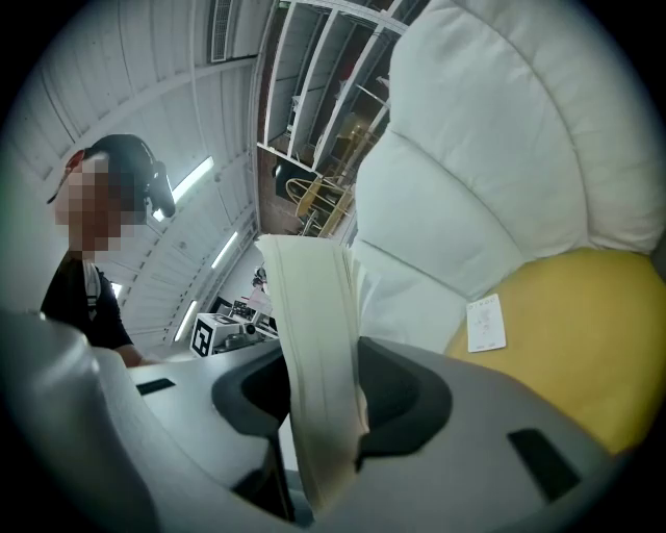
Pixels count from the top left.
Q1. Could you tell me how far apart the surface at (249, 249) and the surface at (242, 166) really are? Roughly is fine.
A1. Approx. 9 feet.

Q2. Quick one: depth of the surface at (366, 120)? Roughly is fine.
A2. Approx. 5 feet.

Q3. Please tell me the depth of the surface at (249, 249) as seen from the camera. Roughly is fine.
A3. Approx. 16 feet.

